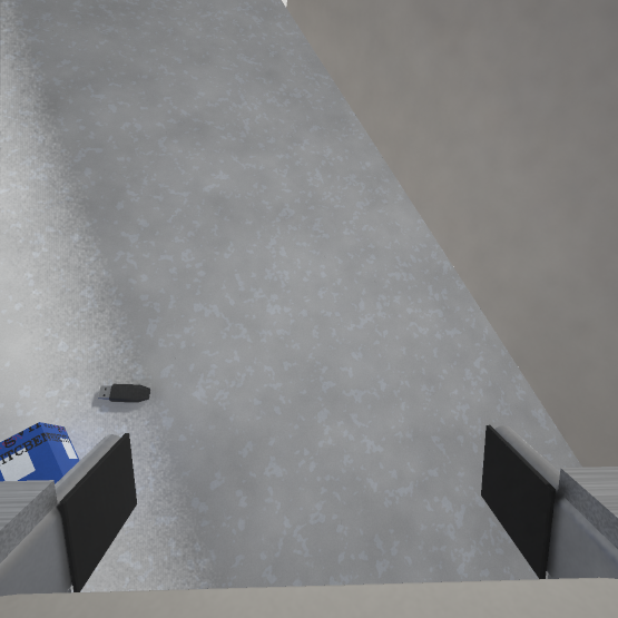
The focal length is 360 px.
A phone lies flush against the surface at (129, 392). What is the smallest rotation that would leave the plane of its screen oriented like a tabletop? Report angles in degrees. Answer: 0 deg
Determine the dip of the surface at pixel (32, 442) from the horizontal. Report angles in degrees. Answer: 0 deg
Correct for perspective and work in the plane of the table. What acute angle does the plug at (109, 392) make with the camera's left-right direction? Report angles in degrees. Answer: 0 deg
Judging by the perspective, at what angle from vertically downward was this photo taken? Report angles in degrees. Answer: 26 deg
